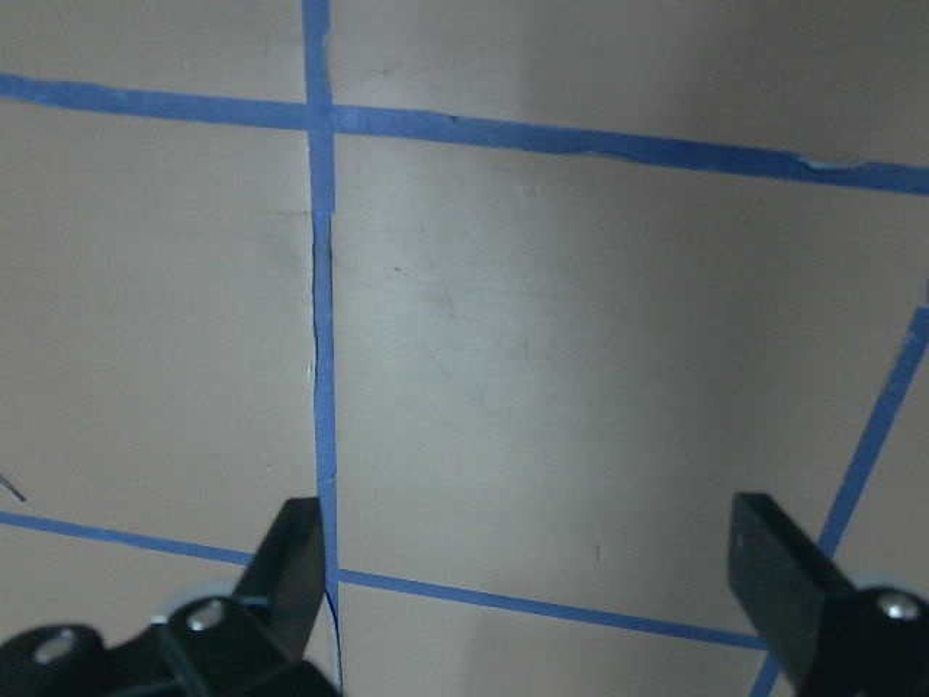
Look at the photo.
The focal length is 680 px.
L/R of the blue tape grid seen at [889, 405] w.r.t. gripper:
right
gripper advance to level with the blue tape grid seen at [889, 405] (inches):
4.8
